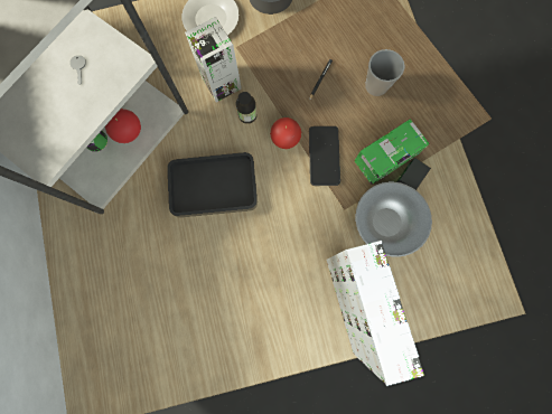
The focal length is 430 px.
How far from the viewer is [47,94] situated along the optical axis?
0.75 meters

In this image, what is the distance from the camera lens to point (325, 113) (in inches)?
39.50

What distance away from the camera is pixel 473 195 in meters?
0.97

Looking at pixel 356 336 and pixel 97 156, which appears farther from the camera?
pixel 97 156

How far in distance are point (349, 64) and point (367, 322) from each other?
641 mm

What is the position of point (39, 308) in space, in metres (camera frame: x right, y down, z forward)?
(-0.489, 0.209, 0.879)

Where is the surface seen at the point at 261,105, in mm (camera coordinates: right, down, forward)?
(-35, -242, 1008)

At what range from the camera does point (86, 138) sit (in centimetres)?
73.9

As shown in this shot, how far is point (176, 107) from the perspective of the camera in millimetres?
992

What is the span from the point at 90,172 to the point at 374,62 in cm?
69.5

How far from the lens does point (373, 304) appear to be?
64.8cm

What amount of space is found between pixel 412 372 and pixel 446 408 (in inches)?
45.42

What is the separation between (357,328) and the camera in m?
0.76

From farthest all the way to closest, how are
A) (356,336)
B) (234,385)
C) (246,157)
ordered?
(246,157), (234,385), (356,336)

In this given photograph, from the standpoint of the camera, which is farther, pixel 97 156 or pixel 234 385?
pixel 97 156

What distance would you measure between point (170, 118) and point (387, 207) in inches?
21.25

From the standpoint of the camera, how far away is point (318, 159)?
3.200 feet
